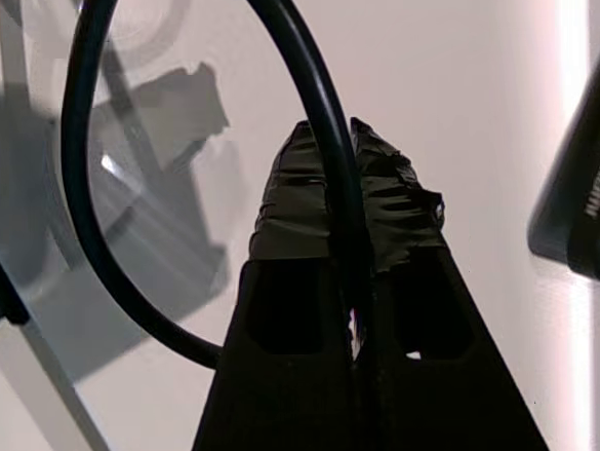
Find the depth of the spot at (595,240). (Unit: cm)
26.1 centimetres
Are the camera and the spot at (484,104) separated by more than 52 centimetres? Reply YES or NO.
NO
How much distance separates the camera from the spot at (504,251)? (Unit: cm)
28.1 centimetres
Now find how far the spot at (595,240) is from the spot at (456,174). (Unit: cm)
6.0 centimetres
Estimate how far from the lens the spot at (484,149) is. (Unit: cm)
25.8 centimetres
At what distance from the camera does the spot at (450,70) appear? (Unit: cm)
23.9 centimetres
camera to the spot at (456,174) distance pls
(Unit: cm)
25.8 centimetres
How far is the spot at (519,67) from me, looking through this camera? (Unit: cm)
25.1 centimetres
